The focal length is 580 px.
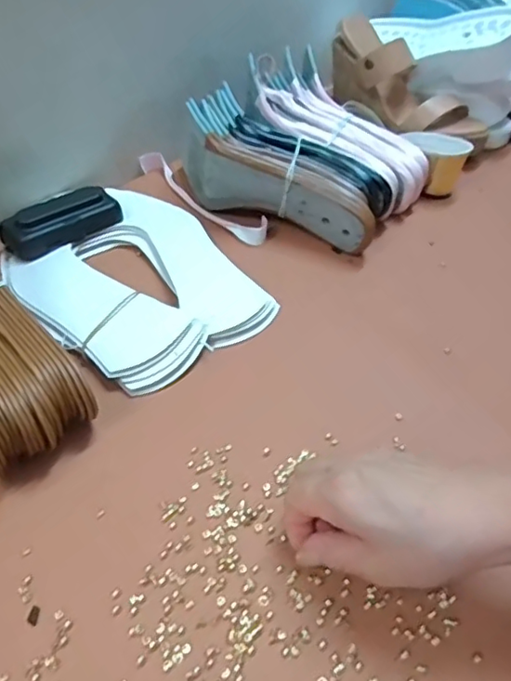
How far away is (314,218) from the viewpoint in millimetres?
542

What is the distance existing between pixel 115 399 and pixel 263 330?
0.430 ft

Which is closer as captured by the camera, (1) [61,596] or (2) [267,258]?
(1) [61,596]

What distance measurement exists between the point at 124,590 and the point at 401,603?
0.15 m

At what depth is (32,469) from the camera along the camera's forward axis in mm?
367

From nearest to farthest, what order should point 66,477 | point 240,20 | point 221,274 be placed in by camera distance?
point 66,477 → point 221,274 → point 240,20

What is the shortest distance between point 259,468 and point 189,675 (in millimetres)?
127

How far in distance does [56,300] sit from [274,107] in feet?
1.01

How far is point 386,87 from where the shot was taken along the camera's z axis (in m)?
0.69

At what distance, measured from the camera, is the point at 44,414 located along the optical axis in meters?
0.35

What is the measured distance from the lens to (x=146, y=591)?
1.062 ft

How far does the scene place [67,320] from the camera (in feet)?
1.48

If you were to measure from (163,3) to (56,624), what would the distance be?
130.5 cm

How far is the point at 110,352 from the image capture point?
430 mm

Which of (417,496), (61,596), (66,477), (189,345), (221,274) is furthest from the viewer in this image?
(221,274)

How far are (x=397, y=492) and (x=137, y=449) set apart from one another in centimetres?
18.0

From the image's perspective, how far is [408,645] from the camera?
1.026 feet

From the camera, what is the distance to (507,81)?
0.66 metres

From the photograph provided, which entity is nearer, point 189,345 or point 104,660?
point 104,660

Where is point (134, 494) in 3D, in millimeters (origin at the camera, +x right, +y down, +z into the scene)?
(-76, 97, 365)

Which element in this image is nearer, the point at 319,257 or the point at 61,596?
the point at 61,596

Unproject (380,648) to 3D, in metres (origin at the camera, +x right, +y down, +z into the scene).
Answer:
(0.066, 0.163, 0.311)

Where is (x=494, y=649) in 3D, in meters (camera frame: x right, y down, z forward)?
(0.126, 0.163, 0.313)
